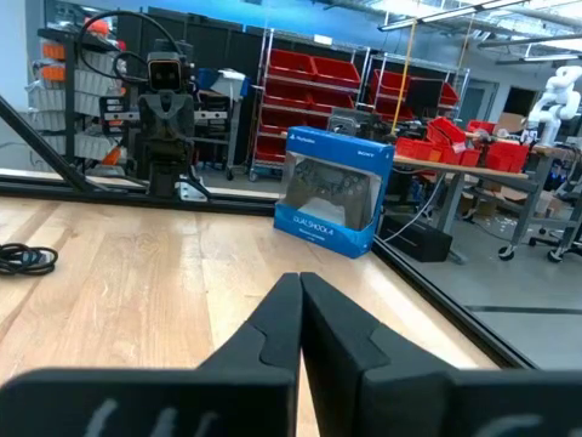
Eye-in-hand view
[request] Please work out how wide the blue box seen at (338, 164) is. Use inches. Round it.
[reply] 6 in
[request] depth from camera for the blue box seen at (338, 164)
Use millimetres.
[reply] 601 mm
